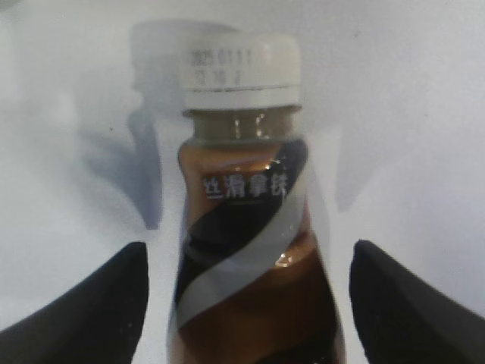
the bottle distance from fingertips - 2.5 centimeters
